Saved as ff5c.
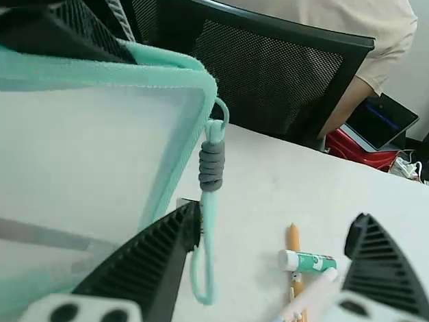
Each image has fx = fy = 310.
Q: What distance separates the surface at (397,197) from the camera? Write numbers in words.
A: Forty-six centimetres.
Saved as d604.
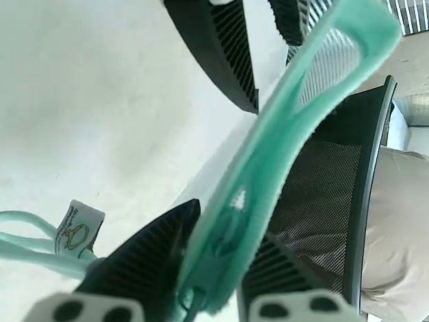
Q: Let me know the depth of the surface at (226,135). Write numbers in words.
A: Forty-seven centimetres.
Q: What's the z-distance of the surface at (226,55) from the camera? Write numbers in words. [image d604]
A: Fourteen centimetres.
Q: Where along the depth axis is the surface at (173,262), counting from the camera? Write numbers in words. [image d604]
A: Ten centimetres.
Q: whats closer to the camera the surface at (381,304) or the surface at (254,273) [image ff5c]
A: The surface at (381,304).
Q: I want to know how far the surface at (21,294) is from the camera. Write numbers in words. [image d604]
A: Twenty-nine centimetres.
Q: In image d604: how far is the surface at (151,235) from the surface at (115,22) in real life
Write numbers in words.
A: Twenty-nine centimetres.
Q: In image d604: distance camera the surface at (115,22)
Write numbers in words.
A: Thirty-two centimetres.
